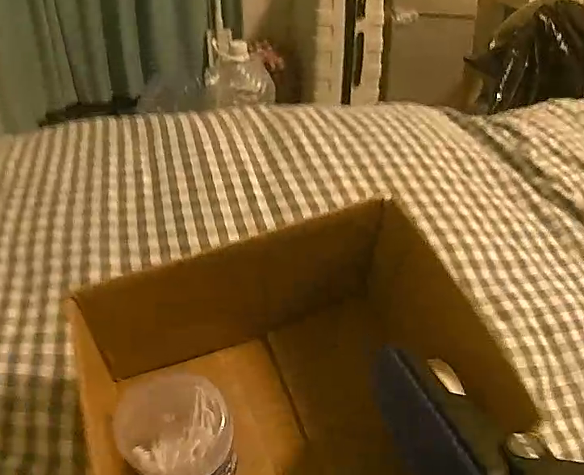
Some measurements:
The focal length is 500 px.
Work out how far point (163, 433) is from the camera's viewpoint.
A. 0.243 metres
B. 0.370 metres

A

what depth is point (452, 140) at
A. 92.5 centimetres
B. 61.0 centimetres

B

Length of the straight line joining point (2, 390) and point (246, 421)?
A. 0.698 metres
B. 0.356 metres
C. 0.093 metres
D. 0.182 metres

D

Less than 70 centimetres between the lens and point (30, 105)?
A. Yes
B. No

B

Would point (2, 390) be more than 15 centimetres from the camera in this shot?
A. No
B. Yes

B

